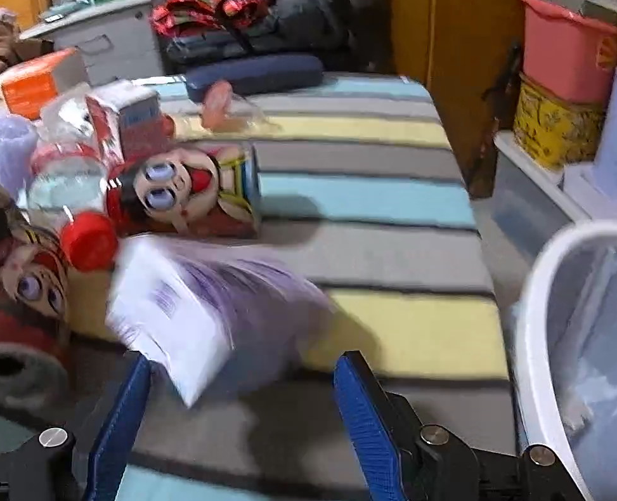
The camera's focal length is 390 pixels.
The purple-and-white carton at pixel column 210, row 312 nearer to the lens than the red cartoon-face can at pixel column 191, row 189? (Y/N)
Y
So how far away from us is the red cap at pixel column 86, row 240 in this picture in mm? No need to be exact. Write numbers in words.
One hundred sixty-nine millimetres
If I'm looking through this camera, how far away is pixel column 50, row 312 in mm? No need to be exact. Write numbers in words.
One hundred forty-one millimetres
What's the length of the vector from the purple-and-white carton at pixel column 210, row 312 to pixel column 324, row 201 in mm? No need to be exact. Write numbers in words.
One hundred fifty-one millimetres
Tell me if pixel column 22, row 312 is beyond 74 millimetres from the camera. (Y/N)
Y
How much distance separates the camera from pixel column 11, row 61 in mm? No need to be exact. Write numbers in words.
Six hundred ninety-four millimetres
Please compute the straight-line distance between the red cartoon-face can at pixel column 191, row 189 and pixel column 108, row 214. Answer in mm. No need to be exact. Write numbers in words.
Forty-eight millimetres
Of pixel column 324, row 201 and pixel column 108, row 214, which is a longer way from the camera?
Pixel column 324, row 201
